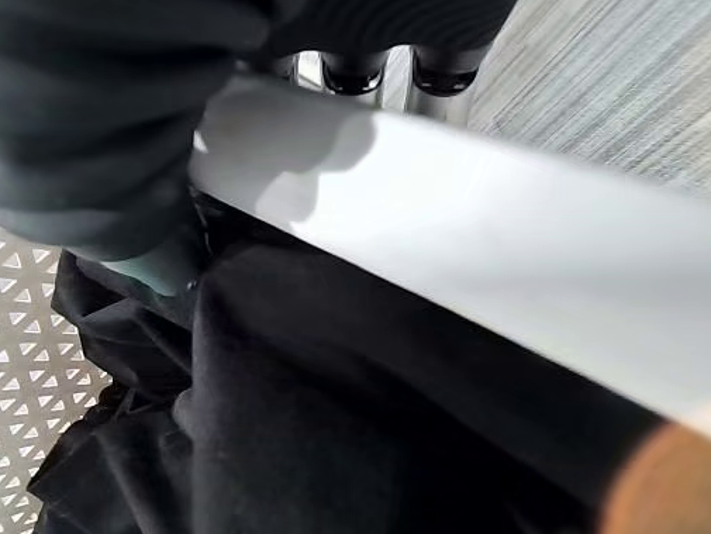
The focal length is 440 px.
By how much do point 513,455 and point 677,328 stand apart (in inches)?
1.49

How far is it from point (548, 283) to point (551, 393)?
0.03m

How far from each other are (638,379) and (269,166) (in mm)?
68

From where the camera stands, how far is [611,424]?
84mm

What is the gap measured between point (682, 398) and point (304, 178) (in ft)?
0.21

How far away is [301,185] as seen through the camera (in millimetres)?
82

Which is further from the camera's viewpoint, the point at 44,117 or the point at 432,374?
the point at 432,374

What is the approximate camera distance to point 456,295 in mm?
76

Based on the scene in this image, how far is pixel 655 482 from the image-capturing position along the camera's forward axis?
8.4cm

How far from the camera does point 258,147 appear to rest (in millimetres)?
85

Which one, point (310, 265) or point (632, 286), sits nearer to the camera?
point (632, 286)

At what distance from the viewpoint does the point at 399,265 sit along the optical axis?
0.08 metres

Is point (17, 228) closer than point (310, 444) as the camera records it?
Yes

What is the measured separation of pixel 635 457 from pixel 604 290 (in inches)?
1.39

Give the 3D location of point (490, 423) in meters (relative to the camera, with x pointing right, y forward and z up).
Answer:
(0.026, 0.089, -0.030)

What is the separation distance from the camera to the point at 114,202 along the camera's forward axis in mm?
65

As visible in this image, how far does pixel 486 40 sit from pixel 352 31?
0.088 ft

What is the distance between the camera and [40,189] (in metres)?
0.06

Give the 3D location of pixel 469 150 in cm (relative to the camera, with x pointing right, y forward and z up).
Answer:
(1.8, 7.5, 1.9)

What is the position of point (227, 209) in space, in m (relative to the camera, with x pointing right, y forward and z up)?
(-0.028, 0.095, 0.013)

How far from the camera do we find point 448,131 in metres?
0.08
